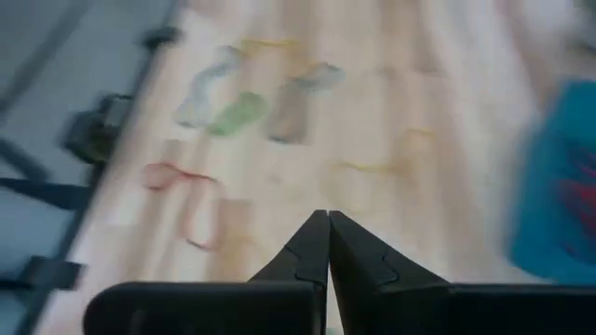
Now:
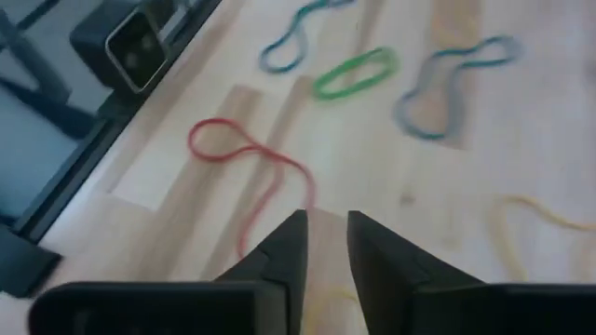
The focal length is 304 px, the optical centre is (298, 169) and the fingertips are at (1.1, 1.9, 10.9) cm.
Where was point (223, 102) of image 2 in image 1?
[157, 152]
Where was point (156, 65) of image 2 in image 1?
[112, 140]
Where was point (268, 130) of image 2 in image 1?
[189, 162]
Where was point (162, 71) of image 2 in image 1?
[114, 142]
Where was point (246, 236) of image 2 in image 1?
[187, 227]
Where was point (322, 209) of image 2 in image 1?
[231, 199]
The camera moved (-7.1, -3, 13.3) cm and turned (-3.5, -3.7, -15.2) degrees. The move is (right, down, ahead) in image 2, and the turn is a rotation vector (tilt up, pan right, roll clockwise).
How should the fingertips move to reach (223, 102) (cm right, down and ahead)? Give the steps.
Same point in image 1: (157, 152)
Lens distortion: small
Corrected for the turn = (157, 152) rotated by (3.5, 3.7, 15.2) degrees = (190, 101)
Parallax in x = 190 - 223 = -33 px
Pixels from centre = 190 - 298 = -108 px
Depth = (focal length · move right - pixels from centre · move ahead) / parallax = (304 · (-7.1) - (-108) · 13.3) / (-33) = (-2158.4 - (-1436.4)) / (-33) = -722 / (-33) = 21.9 cm
Right of the camera = (x - centre x) · depth / focal length = (223 - 298) · 21.9 / 304 = -5.4 cm
Down from the camera = (y - centre y) · depth / focal length = (102 - 169) · 21.9 / 304 = -4.8 cm
From the fingertips = (right, down, depth) - fingertips = (-5.4, -4.8, 21.9) - (1.1, 1.9, 10.9) = (-6.5, -6.7, 11.0) cm
Is that point where the fingertips would close? no
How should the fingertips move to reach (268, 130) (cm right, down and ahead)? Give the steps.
Same point in image 1: (189, 162)
Lens distortion: small
Corrected for the turn = (189, 162) rotated by (3.5, 3.7, 15.2) degrees = (218, 118)
Parallax in x = 218 - 268 = -50 px
Pixels from centre = 218 - 298 = -80 px
Depth = (focal length · move right - pixels from centre · move ahead) / parallax = (304 · (-7.1) - (-80) · 13.3) / (-50) = (-2158.4 - (-1064)) / (-50) = -1094.4 / (-50) = 21.9 cm
Right of the camera = (x - centre x) · depth / focal length = (268 - 298) · 21.9 / 304 = -2.2 cm
Down from the camera = (y - centre y) · depth / focal length = (130 - 169) · 21.9 / 304 = -2.8 cm
From the fingertips = (right, down, depth) - fingertips = (-2.2, -2.8, 21.9) - (1.1, 1.9, 10.9) = (-3.3, -4.7, 11.0) cm
Is that point where the fingertips would close? no
